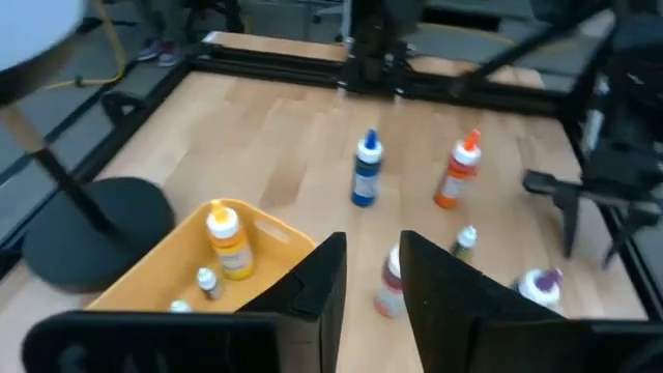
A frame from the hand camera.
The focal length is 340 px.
In the unaltered camera image, is the yellow bottle at pixel [231, 247] to the right or left of the gripper?
Answer: left
Suppose you trimmed away the left half of the picture. Would most of the yellow bottle at pixel [231, 247] remain?
Answer: no
